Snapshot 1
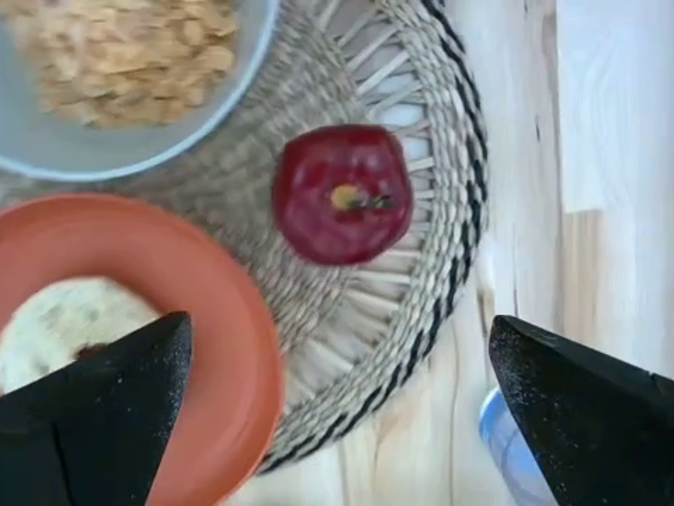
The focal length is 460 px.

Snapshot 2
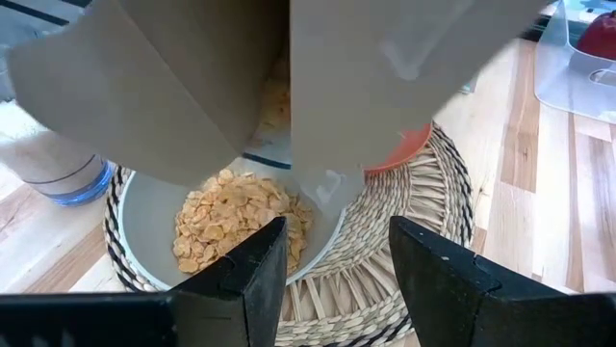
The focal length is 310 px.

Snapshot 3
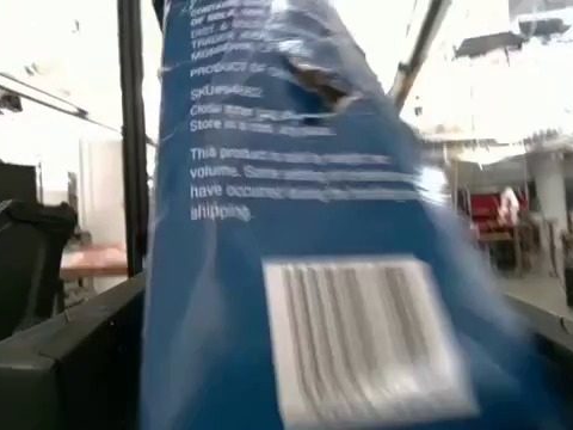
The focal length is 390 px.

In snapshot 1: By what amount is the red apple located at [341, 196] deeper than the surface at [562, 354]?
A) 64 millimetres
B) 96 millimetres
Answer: B
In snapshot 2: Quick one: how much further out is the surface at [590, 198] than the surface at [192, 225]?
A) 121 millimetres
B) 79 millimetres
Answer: B
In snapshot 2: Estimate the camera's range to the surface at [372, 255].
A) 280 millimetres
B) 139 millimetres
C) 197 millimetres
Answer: A
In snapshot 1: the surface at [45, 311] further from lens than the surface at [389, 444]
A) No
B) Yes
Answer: A
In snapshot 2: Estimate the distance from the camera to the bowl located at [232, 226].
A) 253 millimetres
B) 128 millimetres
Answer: A
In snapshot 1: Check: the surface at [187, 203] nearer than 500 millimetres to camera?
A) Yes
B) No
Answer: A
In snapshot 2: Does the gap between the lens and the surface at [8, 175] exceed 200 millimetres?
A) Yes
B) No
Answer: A
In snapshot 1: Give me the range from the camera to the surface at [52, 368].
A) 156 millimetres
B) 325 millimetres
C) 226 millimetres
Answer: C
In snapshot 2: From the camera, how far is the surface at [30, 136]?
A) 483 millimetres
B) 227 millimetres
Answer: B
